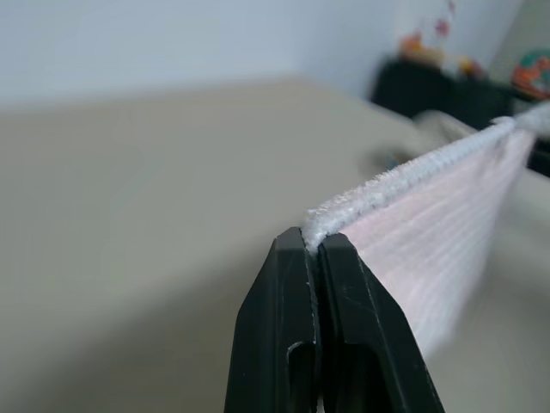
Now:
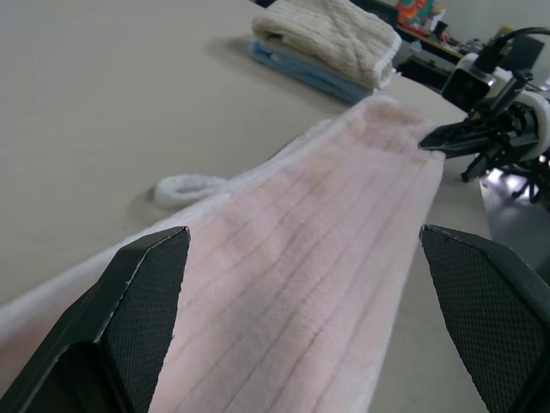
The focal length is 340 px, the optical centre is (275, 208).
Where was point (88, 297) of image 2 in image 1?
on the gripper
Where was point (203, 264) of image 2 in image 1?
hidden
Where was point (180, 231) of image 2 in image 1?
on the gripper
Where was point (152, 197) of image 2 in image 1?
hidden
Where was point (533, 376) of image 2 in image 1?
on the gripper
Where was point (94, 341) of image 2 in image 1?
on the gripper
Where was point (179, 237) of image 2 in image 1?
on the gripper
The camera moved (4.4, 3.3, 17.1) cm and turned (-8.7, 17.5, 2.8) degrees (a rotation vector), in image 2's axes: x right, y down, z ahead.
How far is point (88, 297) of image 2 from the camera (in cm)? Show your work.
Match in image 1: it moves with the camera, so can't triangulate
Depth by eye ≈ 6.4 cm
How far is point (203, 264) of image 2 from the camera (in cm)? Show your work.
Match in image 1: hidden, so can't triangulate
Depth by eye ≈ 14.9 cm
